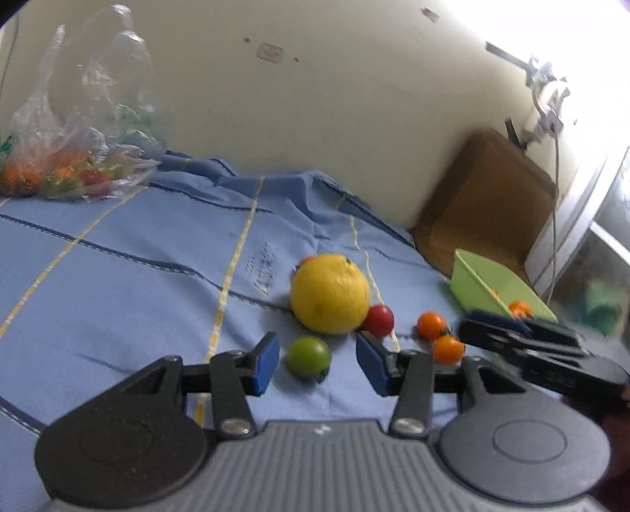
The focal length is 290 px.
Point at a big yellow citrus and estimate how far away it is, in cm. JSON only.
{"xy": [330, 298], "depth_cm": 21.2}
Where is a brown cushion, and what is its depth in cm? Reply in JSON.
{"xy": [484, 204], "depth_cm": 51.5}
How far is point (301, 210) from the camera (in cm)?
42.6
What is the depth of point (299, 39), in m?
0.322
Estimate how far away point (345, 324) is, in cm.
22.2
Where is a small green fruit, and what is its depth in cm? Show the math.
Pixel: (308, 355)
Opposite edges: (299, 379), (319, 338)
Size in pixels = √((319 − 299)² + (379 − 338)²) = 46 px
Physical size ≈ 3.1 cm
Distance = focal length × physical size / size in pixels = 290 × 3.1 / 46 = 19.5 cm
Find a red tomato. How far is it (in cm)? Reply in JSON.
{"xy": [379, 320], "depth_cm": 24.6}
